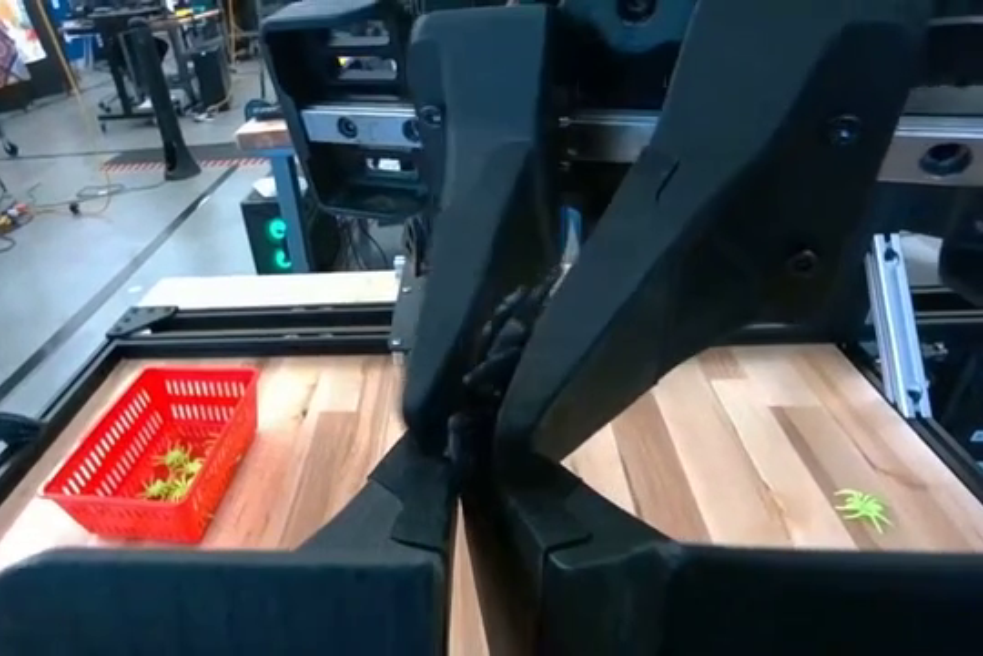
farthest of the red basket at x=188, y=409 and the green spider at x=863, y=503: The red basket
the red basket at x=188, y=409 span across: 6.3 in
